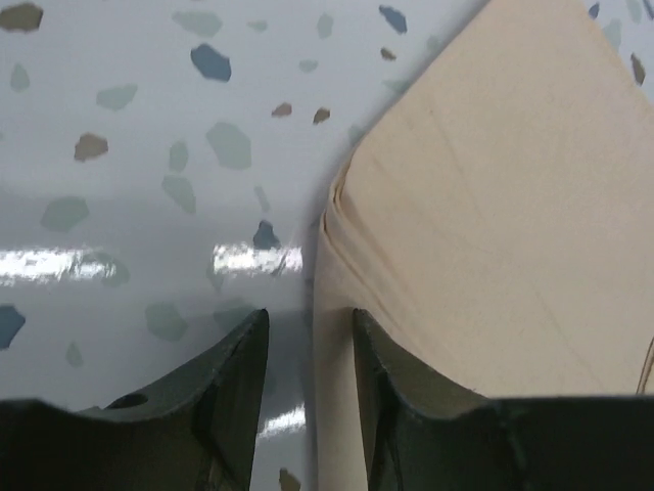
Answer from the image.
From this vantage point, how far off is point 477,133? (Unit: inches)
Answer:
7.6
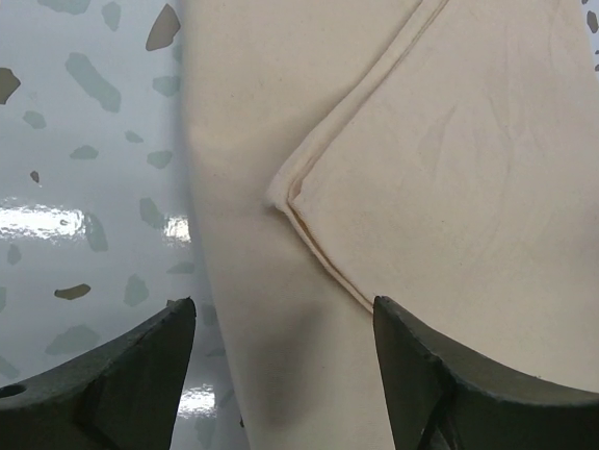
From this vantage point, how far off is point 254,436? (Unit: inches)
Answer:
6.8
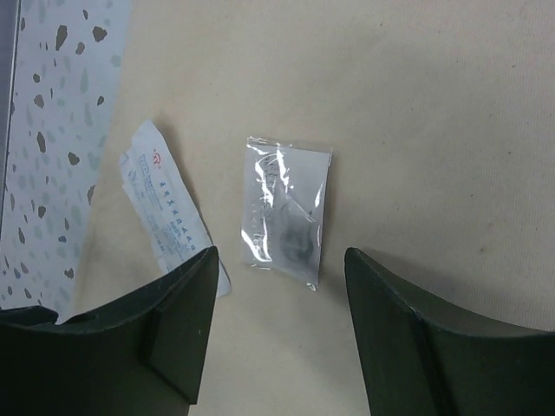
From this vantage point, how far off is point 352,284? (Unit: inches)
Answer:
5.1
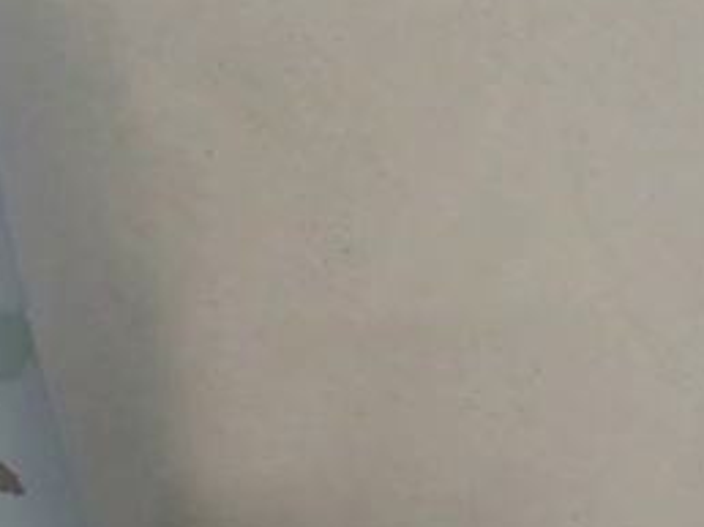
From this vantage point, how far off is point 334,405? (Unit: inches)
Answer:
6.3
